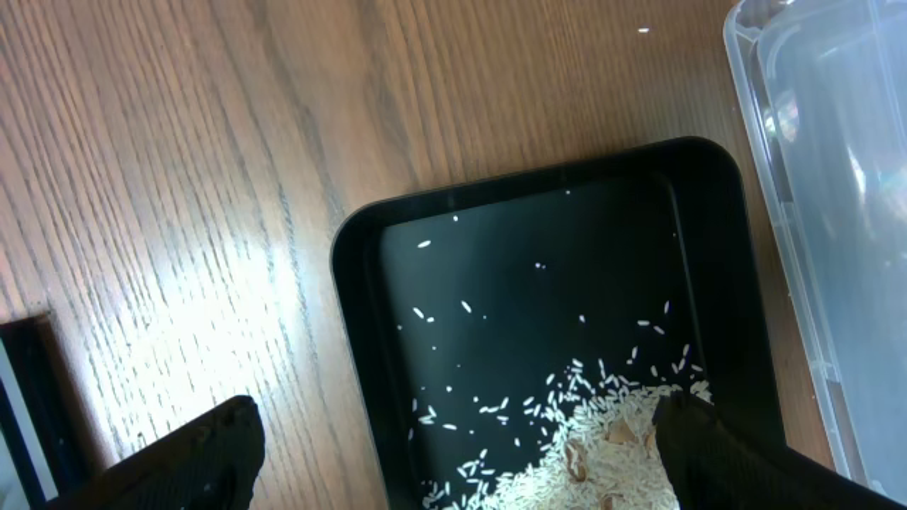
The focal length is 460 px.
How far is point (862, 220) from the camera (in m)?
0.255
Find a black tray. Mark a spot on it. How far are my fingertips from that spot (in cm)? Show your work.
Where the fingertips would meet: pixel (452, 419), depth ≈ 9.5 cm
Black tray: pixel (628, 220), depth ≈ 24.5 cm
Ahead = object depth - fingertip depth = 24.5 - 9.5 = 15.0 cm
Right of the fingertips ≈ 9.2 cm
Down from the fingertips ≈ -5.3 cm
Distance = sqrt(ahead^2 + right^2 + down^2) = sqrt(15.0^2 + 9.2^2 + (-5.3)^2) = 18.4 cm
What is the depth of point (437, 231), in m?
0.236
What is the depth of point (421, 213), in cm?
22.4
